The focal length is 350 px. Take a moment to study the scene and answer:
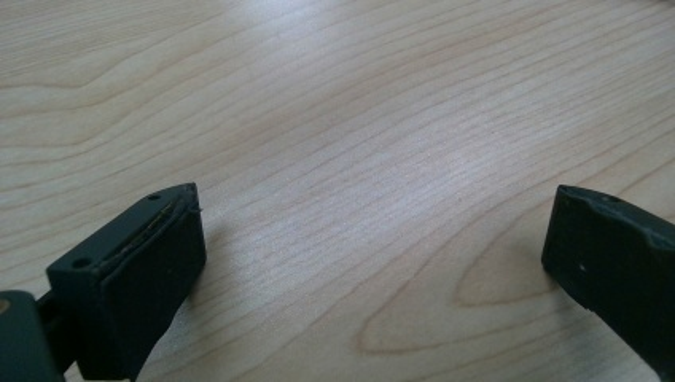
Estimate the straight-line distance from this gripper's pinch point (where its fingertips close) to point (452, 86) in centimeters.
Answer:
5.2

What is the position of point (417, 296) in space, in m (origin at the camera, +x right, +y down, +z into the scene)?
(0.021, 0.028, 0.089)

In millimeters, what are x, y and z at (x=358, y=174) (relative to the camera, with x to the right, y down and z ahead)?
(7, -5, 104)

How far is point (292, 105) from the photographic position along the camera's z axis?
0.378 feet

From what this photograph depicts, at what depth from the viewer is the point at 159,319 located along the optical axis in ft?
0.225

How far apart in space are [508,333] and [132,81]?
0.140 m

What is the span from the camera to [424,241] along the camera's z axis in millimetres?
95

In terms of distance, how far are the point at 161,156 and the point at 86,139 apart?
2.7 cm

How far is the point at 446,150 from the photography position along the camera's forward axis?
0.353 feet

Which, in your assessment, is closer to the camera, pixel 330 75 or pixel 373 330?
pixel 373 330

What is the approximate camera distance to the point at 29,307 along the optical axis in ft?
0.170

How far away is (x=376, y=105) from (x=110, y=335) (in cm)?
9.3

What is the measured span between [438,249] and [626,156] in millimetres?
69

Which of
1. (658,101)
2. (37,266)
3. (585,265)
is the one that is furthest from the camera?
(658,101)

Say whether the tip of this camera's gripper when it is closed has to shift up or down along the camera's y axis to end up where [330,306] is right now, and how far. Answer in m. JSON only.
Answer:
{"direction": "down", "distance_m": 0.023}

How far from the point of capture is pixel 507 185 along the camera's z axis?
102 millimetres

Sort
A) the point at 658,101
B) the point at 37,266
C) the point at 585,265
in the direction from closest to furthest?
the point at 585,265 < the point at 37,266 < the point at 658,101

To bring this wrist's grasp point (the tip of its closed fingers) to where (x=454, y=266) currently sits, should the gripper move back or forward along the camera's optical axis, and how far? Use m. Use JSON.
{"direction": "back", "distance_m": 0.020}

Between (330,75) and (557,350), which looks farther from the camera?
(330,75)

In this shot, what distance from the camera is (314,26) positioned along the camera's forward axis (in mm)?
131

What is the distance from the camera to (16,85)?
0.394 feet

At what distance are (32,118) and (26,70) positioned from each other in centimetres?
2.3

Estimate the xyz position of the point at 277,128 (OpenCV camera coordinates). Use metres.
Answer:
(-0.019, -0.020, 0.112)

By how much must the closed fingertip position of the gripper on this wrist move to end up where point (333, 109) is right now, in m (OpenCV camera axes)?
(-0.011, -0.034, 0.002)

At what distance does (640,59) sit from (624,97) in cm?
2.1

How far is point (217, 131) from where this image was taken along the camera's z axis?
0.365ft

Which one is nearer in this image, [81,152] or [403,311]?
[403,311]
